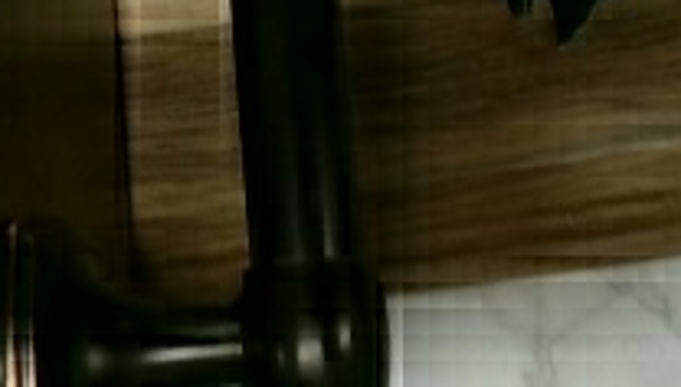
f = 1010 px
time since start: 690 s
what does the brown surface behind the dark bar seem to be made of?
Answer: it looks like wood, or something with a wood grain finish.
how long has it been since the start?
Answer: 690 s
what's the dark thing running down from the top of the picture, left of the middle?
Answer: a dark bar, likely a handle
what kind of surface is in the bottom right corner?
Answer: a whitish marble-look surface
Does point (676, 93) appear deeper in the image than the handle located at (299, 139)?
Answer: yes
